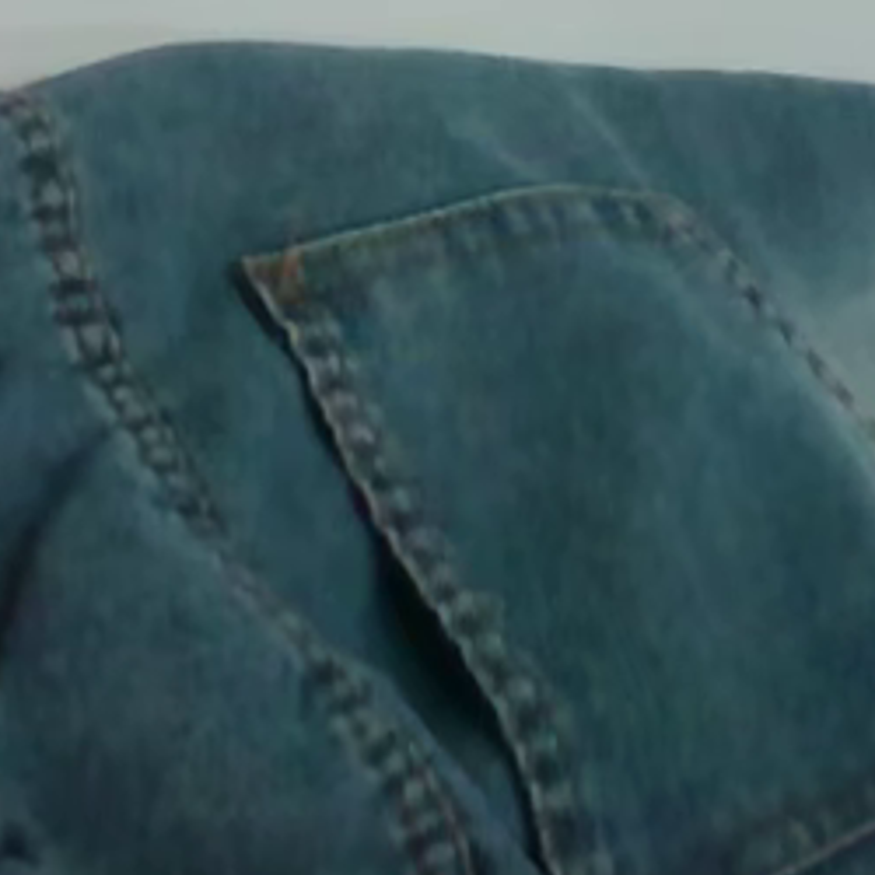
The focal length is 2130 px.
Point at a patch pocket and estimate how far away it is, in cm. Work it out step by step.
Pixel: (645, 509)
Edges: (491, 198), (821, 854)
Apparent size = sqrt((821 - 491)**2 + (854 - 198)**2) = 734 px
True size ~ 11.9 cm
Distance from the camera = focal length * true size / apparent size = 2130 * 11.9 / 734 = 34.5 cm
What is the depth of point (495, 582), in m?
0.32
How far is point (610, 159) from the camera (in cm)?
39.7
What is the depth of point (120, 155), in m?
0.33
